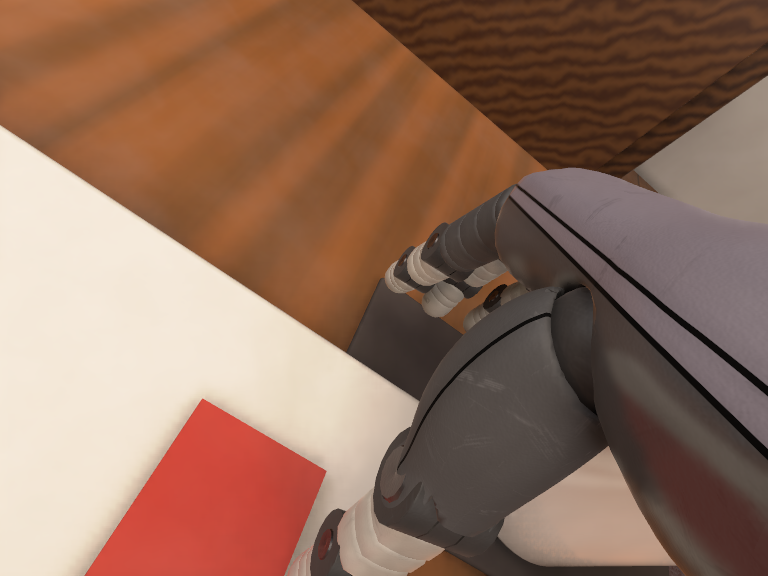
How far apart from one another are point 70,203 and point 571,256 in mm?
168

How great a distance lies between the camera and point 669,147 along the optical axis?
5.944 ft

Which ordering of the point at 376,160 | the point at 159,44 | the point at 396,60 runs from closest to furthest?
the point at 159,44, the point at 376,160, the point at 396,60

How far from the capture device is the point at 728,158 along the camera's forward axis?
69.85 inches

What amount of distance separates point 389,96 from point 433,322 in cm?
18.8

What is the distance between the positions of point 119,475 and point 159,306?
0.184 feet

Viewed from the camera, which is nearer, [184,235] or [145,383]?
[145,383]

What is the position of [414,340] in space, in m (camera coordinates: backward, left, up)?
(-0.248, -0.016, -0.028)

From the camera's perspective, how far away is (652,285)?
0.062 metres

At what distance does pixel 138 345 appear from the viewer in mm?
157

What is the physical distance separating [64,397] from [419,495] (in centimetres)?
11.3

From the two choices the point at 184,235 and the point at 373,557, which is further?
the point at 184,235

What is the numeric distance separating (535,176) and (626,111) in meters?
1.135

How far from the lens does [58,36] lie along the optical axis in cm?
22.2

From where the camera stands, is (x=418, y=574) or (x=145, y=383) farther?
(x=418, y=574)

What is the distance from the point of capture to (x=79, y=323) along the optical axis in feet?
0.493

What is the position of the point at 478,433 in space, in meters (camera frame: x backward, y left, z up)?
(-0.079, -0.016, -0.024)

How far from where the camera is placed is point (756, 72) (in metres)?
0.947

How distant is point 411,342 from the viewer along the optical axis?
0.807 feet

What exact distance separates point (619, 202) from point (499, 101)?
1.157m

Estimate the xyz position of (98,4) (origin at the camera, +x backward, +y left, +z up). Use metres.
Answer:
(-0.244, 0.148, 0.147)

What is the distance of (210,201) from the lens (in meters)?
0.225

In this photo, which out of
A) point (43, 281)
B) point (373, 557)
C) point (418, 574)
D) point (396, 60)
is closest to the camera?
point (373, 557)
